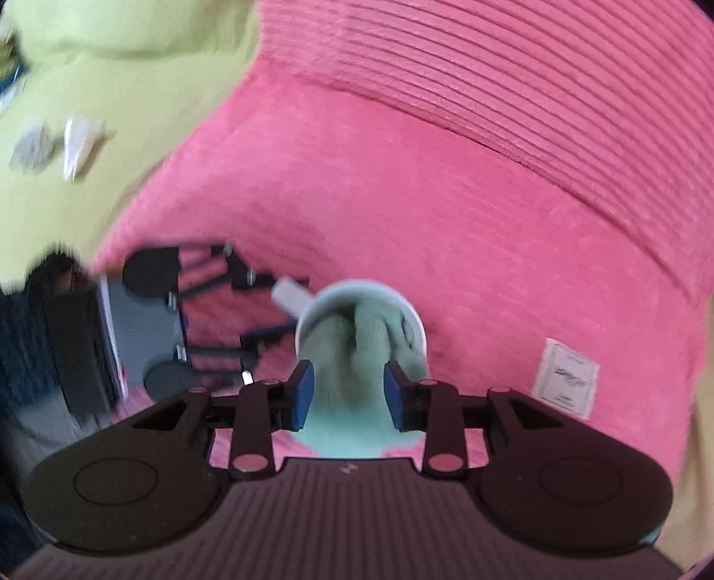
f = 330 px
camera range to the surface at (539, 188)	35.7 cm.
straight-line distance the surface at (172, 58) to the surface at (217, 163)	37.4 cm.
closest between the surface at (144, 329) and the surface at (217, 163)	The surface at (144, 329).
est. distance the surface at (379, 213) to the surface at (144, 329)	23.9 cm.
